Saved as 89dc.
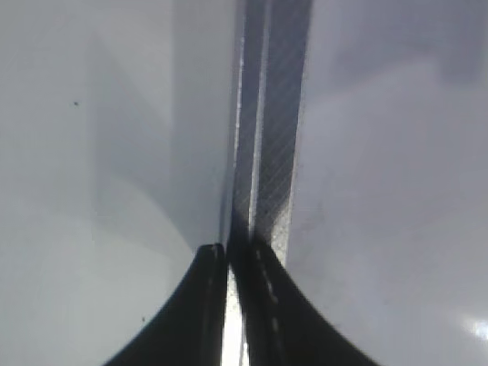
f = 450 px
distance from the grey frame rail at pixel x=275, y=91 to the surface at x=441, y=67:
1.8 inches.
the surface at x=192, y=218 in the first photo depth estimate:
5.2 inches.
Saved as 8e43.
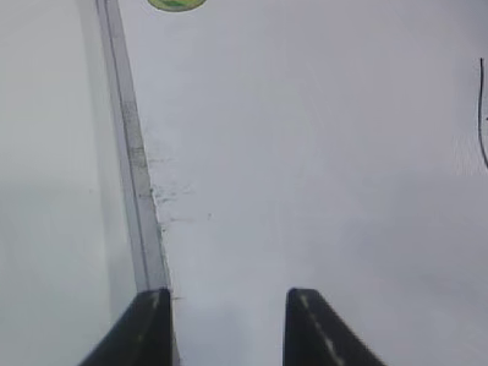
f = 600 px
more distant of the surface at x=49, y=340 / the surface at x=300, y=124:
The surface at x=300, y=124.
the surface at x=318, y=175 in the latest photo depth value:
15.6 inches.
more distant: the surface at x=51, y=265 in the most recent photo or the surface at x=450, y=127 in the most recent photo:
The surface at x=450, y=127 in the most recent photo.
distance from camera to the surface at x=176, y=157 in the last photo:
15.9 inches.
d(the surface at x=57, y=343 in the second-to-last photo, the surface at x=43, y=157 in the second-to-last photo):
2.4 inches.
